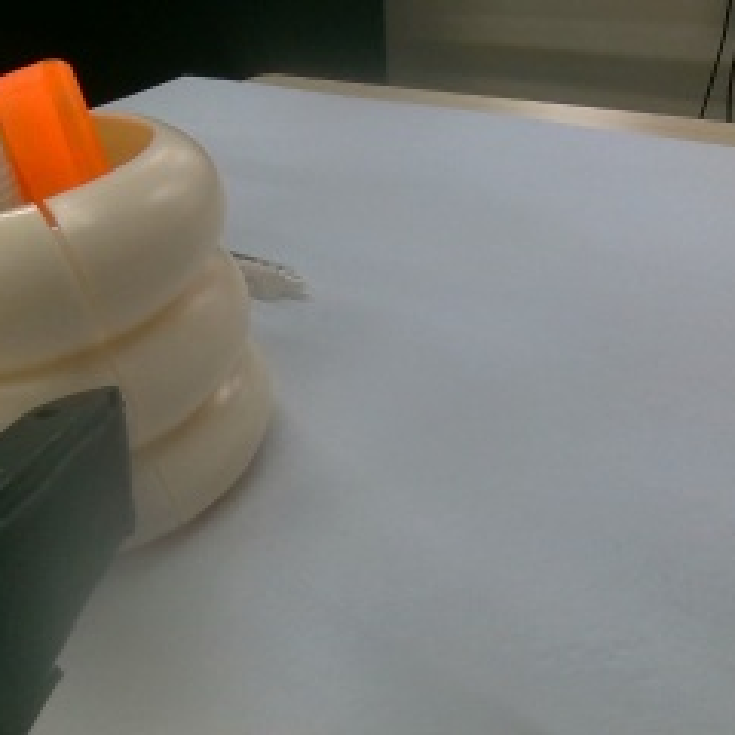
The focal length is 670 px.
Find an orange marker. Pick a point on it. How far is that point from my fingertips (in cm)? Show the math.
Where the fingertips would meet: pixel (428, 405), depth ≈ 11.2 cm
Orange marker: pixel (53, 148), depth ≈ 17.8 cm
Ahead = object depth - fingertip depth = 17.8 - 11.2 = 6.6 cm
Right of the fingertips ≈ -9.5 cm
Down from the fingertips ≈ -6.5 cm
Straight-line distance = √(ahead² + right² + down²) = √(6.6² + (-9.5)² + (-6.5)²) = 13.3 cm
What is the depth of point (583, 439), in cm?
20.4
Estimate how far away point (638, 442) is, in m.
0.200
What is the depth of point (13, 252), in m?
0.131
